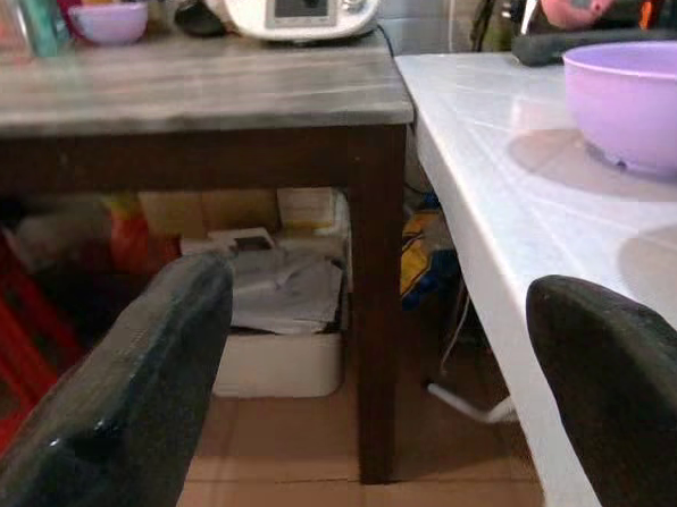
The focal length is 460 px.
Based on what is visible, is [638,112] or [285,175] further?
[285,175]

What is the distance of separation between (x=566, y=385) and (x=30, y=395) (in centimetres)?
104.0

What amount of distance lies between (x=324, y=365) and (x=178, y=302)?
92.7 centimetres

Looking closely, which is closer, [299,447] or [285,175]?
[285,175]

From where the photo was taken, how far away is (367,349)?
2.188ft

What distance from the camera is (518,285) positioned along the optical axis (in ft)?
0.65

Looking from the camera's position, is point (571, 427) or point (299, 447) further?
point (299, 447)

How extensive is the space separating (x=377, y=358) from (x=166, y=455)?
627 mm

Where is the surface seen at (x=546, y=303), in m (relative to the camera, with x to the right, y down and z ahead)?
(0.043, 0.010, 0.094)

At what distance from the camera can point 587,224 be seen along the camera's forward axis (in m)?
0.24

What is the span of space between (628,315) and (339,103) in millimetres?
419

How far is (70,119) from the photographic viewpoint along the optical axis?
1.487 feet

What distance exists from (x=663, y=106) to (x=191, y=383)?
0.28 m

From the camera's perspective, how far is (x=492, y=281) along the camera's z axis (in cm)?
21.8

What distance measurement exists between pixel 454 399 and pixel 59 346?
85.9 centimetres

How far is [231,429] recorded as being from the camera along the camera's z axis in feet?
3.22

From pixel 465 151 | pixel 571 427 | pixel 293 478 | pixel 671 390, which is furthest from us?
pixel 293 478

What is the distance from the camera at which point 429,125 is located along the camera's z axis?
403 millimetres

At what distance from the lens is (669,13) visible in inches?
24.06

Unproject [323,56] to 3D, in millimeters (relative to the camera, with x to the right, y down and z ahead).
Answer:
(-23, -298, 694)

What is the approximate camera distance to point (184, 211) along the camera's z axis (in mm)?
1053

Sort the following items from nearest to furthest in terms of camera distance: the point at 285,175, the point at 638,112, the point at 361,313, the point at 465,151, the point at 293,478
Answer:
1. the point at 638,112
2. the point at 465,151
3. the point at 285,175
4. the point at 361,313
5. the point at 293,478

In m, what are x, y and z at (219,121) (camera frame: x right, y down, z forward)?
(-0.115, -0.128, 0.451)
